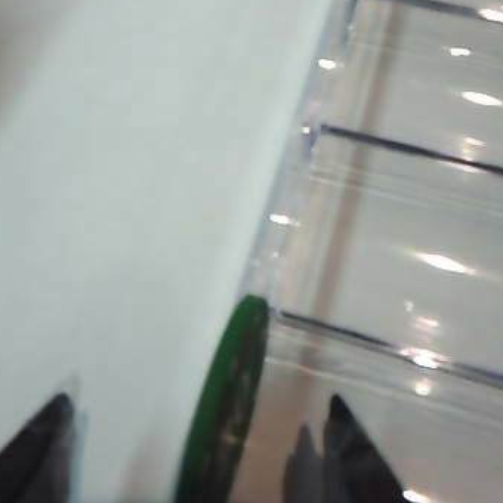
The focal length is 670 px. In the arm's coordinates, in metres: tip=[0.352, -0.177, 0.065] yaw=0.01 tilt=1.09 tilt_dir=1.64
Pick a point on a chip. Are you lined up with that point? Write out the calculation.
Chip: pixel (225, 394)
Where the gripper would land, going straight down: (196, 421)
Offset right in the picture ≈ 0.005 m
Offset up in the picture ≈ 0.002 m
Picture right, in the arm's axes = (cos(yaw), sin(yaw)) = (cos(0.01), sin(0.01)) = (1.000, 0.010)
Picture up, in the arm's axes = (-sin(yaw), cos(yaw)) = (-0.010, 1.000)
Move = offset right × picture right + offset up × picture up = 0.005 × (1.000, 0.010) + 0.002 × (-0.010, 1.000) = (0.005, 0.002) m
Goal = tip + move = (0.352, -0.177) + (0.005, 0.002) = (0.357, -0.175) m
Distance to move = √(0.005² + 0.002²) = 0.005 m
Lined up (within 0.02 m)? 0.005 < 0.02, so yes
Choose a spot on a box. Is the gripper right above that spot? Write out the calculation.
Box: pixel (487, 210)
Where the gripper would land, going straight down: (196, 421)
Offset right in the picture ≈ 0.053 m
Offset up in the picture ≈ 0.049 m
Picture right, in the arm's axes = (cos(yaw), sin(yaw)) = (cos(0.01), sin(0.01)) = (1.000, 0.010)
Picture up, in the arm's axes = (-sin(yaw), cos(yaw)) = (-0.010, 1.000)
Move = offset right × picture right + offset up × picture up = 0.053 × (1.000, 0.010) + 0.049 × (-0.010, 1.000) = (0.053, 0.050) m
Goal = tip + move = (0.352, -0.177) + (0.053, 0.050) = (0.405, -0.127) m
Distance to move = √(0.053² + 0.050²) = 0.073 m
Lined up (within 0.02 m)? 0.073 ≥ 0.02, so no
